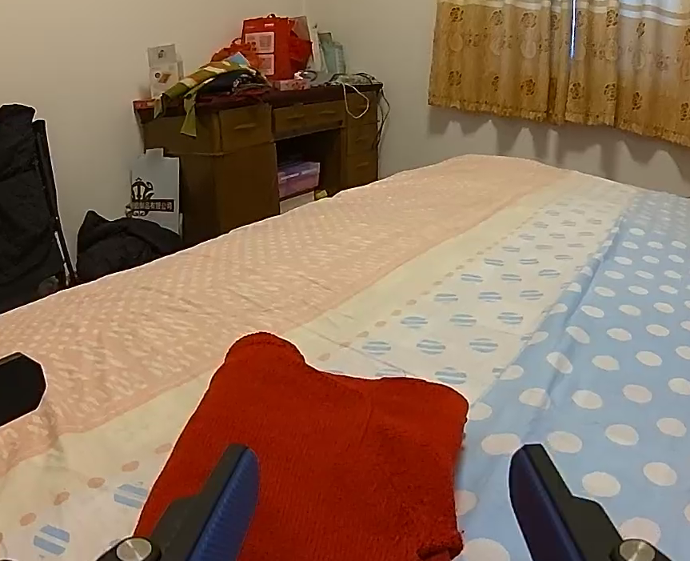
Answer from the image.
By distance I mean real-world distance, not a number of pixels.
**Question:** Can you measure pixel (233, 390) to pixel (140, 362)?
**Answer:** 18.4 cm

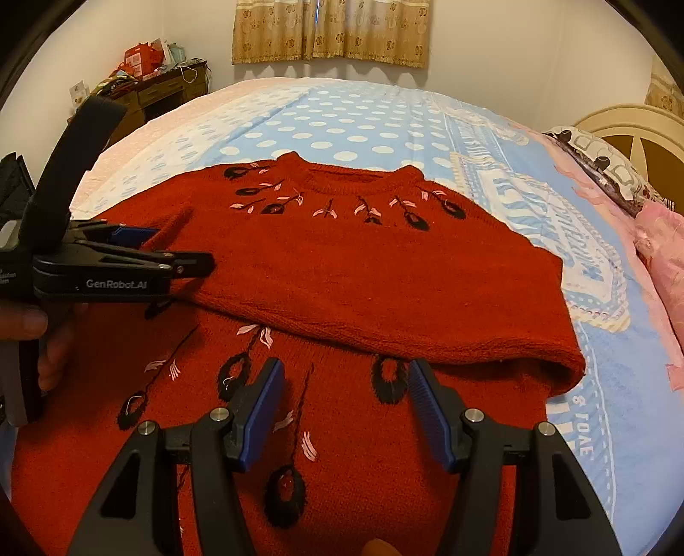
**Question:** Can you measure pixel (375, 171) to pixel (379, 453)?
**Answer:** 27.5 cm

